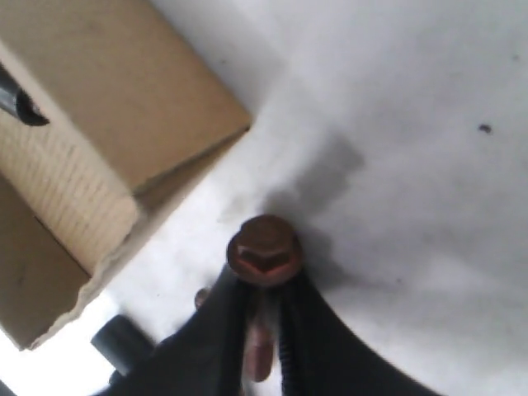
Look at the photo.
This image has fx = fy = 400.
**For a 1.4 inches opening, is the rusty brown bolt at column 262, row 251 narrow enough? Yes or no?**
Yes

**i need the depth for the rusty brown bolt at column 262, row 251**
Around 10.0 centimeters.

